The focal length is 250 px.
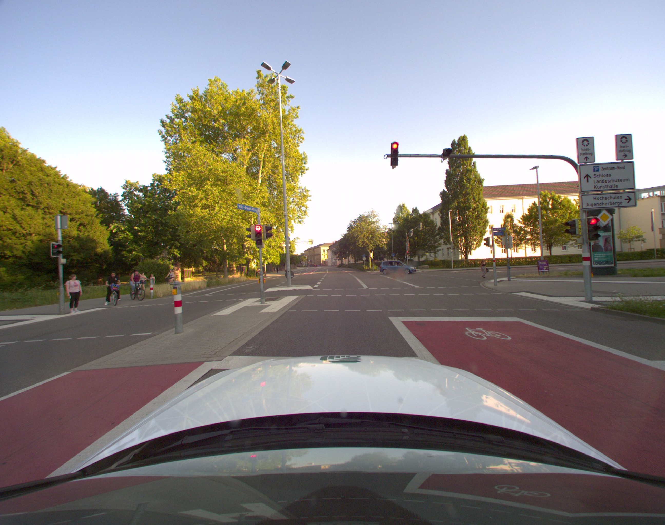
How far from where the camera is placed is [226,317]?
25.0ft

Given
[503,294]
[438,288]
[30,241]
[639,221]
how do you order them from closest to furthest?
1. [503,294]
2. [438,288]
3. [30,241]
4. [639,221]

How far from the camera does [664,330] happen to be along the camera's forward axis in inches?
213

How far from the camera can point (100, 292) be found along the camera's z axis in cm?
1840

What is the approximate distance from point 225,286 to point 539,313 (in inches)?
862

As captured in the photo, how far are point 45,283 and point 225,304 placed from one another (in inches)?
1207

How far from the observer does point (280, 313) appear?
771cm

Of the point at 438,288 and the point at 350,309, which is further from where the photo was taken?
the point at 438,288

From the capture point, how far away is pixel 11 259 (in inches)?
1006

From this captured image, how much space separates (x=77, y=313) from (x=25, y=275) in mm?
23286

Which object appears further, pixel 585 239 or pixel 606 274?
pixel 585 239

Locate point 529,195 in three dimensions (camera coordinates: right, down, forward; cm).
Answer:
(3958, -1321, 5107)

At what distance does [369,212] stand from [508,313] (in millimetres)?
37390

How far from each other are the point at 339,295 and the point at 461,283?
9.56m

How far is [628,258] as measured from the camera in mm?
34751

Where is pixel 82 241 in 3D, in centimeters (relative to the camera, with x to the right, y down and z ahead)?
(-2714, -203, 2653)

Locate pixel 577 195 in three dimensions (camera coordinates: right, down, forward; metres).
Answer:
(8.60, -2.32, 8.91)

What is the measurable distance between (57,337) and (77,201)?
107ft

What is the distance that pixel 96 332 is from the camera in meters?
6.89

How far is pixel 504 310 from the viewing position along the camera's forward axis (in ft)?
25.4

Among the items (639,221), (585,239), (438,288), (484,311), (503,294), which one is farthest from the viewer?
(639,221)

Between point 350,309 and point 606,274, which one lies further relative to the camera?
point 606,274

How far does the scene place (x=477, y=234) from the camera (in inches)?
1518
